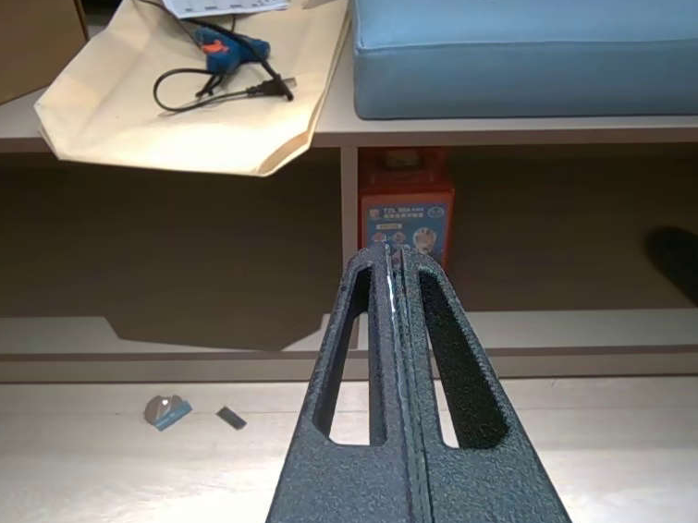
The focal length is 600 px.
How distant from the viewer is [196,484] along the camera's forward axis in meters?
0.79

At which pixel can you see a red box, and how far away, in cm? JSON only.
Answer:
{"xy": [406, 202], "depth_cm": 84.6}

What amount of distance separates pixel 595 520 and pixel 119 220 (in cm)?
89.8

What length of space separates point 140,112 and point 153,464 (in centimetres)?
47.2

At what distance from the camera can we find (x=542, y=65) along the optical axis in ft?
2.06

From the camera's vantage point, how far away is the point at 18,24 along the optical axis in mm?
693

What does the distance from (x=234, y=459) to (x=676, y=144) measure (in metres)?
1.04

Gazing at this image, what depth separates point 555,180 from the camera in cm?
116.6

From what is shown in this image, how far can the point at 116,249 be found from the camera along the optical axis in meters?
1.03

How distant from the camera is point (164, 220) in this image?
42.55 inches

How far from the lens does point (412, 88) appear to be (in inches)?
25.29

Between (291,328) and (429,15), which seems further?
(291,328)

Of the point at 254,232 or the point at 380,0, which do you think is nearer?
the point at 380,0

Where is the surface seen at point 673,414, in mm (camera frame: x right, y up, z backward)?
(475, -225, -872)

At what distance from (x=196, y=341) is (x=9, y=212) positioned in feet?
1.66

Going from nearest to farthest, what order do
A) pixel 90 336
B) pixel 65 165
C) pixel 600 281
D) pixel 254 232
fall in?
pixel 90 336 → pixel 600 281 → pixel 254 232 → pixel 65 165

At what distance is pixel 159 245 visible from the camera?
1037 millimetres

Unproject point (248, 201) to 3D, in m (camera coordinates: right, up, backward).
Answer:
(-0.186, 0.109, -1.114)
